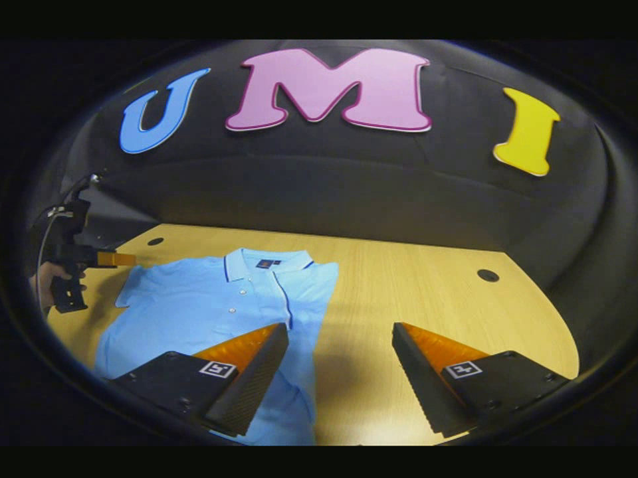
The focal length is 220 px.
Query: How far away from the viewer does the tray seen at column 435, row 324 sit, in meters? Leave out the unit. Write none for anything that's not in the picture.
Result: none
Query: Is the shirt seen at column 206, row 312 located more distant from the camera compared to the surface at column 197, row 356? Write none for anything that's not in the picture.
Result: Yep
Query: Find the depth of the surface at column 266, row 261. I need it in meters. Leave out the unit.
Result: 0.423
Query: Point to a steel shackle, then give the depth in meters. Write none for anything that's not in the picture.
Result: none
